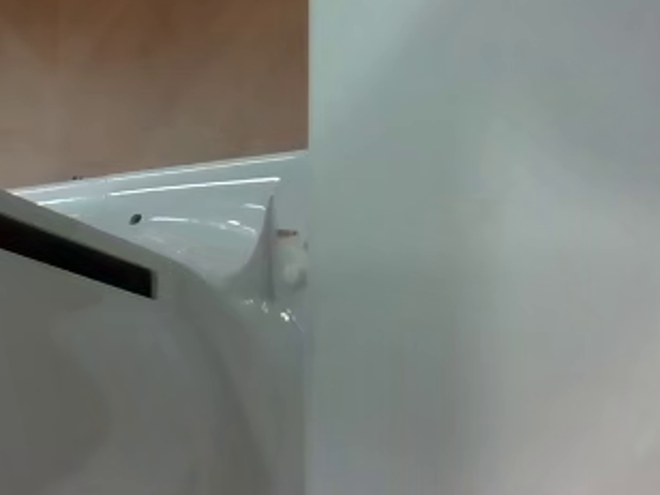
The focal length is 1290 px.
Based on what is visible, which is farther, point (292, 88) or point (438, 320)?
point (292, 88)

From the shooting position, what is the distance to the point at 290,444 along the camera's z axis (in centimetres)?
82.0

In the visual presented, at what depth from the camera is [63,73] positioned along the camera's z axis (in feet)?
4.19

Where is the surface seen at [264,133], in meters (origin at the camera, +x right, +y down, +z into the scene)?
(-0.058, -0.102, 1.157)

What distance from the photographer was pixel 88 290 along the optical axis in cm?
65.8

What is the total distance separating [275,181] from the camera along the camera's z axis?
84.3 centimetres

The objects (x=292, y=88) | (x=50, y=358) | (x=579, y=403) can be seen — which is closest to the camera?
(x=579, y=403)

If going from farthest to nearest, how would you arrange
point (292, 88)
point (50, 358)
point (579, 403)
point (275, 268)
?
point (292, 88)
point (275, 268)
point (50, 358)
point (579, 403)

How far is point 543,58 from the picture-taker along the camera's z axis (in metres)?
0.31

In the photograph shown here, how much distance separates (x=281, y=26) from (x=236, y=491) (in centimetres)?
52.5

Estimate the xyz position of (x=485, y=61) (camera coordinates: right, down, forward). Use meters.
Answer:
(0.038, -0.046, 0.319)

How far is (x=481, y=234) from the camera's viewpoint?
312 millimetres

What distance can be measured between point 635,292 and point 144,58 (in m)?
0.99

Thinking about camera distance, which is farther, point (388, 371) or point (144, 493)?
point (144, 493)

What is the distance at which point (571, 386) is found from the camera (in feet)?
0.98

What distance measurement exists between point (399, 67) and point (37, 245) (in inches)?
13.41

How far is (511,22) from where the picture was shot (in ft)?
1.04

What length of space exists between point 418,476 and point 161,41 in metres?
0.97

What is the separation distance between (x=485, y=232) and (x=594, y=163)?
0.03 metres

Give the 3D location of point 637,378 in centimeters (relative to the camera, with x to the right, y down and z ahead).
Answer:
(6.7, 2.8, 29.4)

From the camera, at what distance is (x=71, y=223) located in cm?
65.8

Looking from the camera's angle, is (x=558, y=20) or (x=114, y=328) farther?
(x=114, y=328)

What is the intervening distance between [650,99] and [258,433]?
52.9cm
